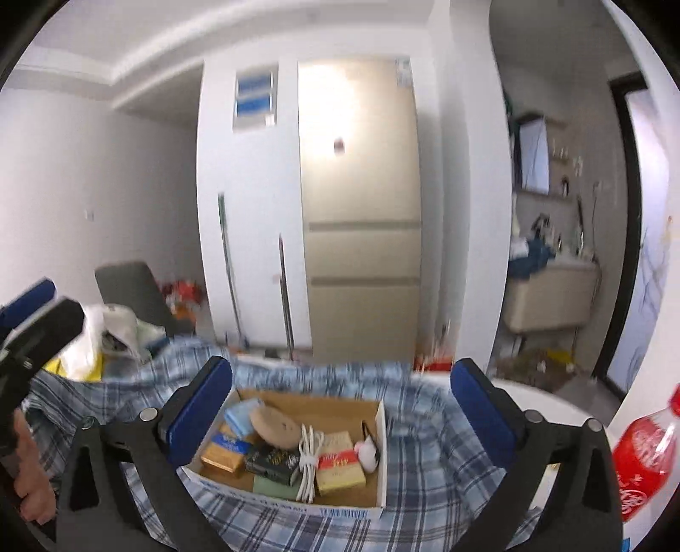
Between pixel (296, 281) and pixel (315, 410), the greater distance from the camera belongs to pixel (296, 281).
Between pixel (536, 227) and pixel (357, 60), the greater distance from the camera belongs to pixel (536, 227).
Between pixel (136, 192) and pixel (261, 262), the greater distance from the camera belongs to pixel (136, 192).
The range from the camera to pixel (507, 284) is four feet.
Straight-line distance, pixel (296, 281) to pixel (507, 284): four feet.
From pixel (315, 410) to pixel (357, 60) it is four feet.
